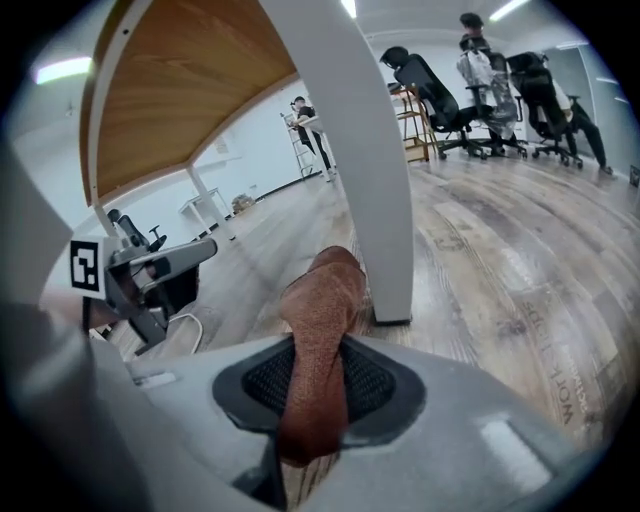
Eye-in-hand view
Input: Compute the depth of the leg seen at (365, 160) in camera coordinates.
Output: It's 3.6 inches away.
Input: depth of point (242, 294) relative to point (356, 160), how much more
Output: I'd say 12.9 inches.
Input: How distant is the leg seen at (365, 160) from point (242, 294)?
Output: About 18.2 inches, straight-line.
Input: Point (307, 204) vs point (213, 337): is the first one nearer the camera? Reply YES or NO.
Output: NO
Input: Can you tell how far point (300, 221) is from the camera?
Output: About 31.8 inches from the camera.
